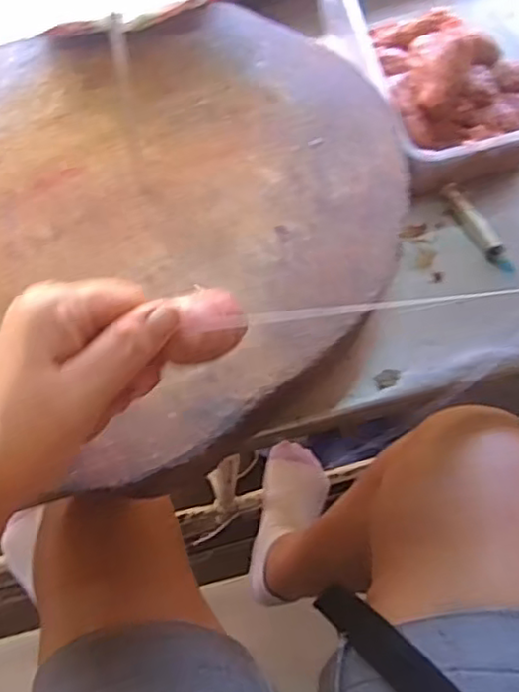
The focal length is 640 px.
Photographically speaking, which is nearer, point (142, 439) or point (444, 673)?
point (142, 439)

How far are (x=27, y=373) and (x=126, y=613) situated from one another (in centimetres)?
32.0

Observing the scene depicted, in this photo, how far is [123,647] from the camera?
1.496 ft

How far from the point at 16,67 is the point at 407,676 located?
0.554 metres

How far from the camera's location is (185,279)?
43.8 cm

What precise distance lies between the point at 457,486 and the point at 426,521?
0.038m

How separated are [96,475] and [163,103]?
29.9 cm

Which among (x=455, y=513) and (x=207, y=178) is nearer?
(x=207, y=178)

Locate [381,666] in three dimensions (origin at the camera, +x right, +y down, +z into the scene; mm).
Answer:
(85, 232, 496)

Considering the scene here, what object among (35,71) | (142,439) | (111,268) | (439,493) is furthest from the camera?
(439,493)

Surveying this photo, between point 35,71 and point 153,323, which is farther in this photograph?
point 35,71

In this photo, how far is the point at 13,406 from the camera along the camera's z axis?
0.766ft

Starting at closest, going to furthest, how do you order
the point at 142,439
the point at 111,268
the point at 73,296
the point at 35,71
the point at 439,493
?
the point at 73,296, the point at 142,439, the point at 111,268, the point at 35,71, the point at 439,493

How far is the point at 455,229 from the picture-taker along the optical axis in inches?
22.75

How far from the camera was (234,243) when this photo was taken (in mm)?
452

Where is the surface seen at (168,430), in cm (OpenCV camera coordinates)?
(-5.8, 5.2, 39.8)

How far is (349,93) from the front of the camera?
514 millimetres

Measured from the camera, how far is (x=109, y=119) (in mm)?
487

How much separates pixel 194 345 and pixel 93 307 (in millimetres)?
48

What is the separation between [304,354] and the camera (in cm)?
42.2

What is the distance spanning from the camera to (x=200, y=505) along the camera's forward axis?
3.120ft

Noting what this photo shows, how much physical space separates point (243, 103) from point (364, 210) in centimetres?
13.5

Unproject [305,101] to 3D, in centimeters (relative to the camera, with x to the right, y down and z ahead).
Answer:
(3.5, -19.6, 50.6)
